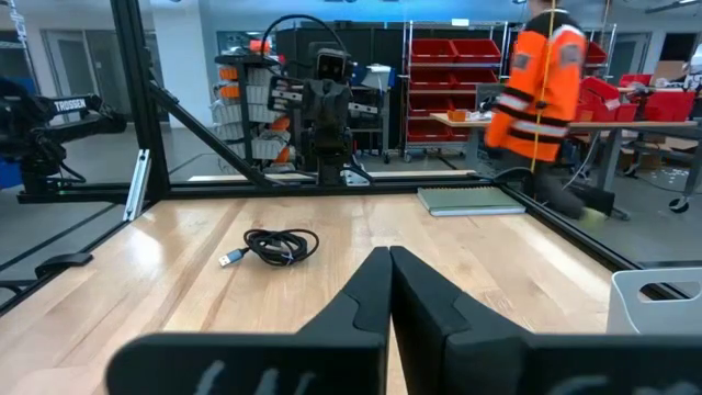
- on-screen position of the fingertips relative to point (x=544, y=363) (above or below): above
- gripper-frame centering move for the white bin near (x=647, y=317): right by 246 mm, then down by 148 mm
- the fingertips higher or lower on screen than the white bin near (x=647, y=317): higher
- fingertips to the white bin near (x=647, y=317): 326 mm
